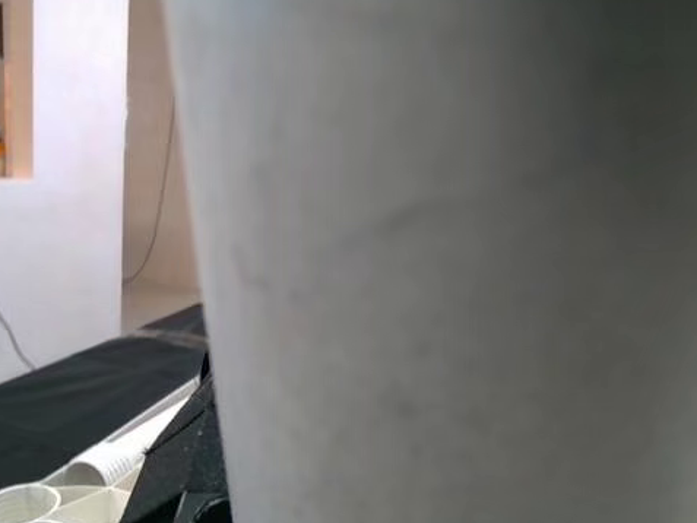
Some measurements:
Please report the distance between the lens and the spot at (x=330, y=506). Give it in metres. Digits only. 0.056
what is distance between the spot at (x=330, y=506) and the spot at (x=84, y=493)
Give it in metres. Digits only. 0.480
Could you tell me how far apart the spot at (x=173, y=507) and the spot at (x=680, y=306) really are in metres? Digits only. 0.056
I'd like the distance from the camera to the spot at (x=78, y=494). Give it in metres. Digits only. 0.459
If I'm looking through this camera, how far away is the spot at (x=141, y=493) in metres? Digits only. 0.068
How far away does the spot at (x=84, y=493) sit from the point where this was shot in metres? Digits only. 0.460
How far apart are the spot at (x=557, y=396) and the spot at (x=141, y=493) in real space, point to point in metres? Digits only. 0.048
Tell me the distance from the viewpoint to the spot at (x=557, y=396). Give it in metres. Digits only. 0.049
